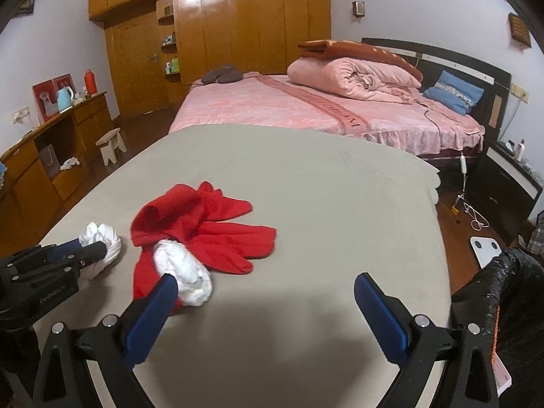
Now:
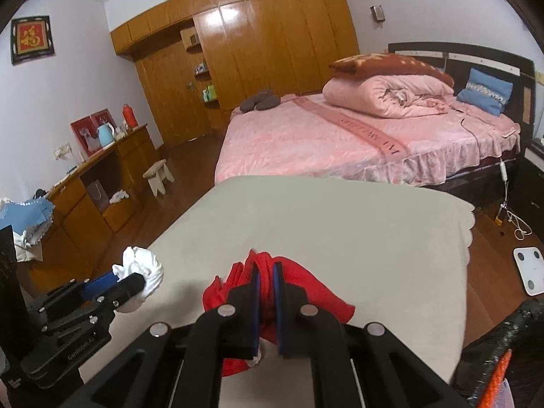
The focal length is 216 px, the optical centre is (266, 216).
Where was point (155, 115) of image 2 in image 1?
[115, 84]
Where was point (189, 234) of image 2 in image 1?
[134, 174]
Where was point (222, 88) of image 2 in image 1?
[186, 63]
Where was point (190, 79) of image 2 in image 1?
[155, 50]
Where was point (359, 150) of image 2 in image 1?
[319, 119]
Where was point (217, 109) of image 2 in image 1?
[178, 83]
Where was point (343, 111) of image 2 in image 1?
[305, 89]
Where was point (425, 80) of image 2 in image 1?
[393, 70]
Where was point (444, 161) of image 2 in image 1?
[404, 143]
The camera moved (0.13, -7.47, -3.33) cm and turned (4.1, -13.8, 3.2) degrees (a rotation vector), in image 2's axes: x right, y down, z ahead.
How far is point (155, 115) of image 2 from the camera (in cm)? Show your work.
In image 1: (115, 84)
Lens distortion: too large to triangulate
Depth ≈ 317.8 cm
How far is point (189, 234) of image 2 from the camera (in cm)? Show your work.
In image 1: (134, 174)
Lens distortion: too large to triangulate
Depth ≈ 41.6 cm
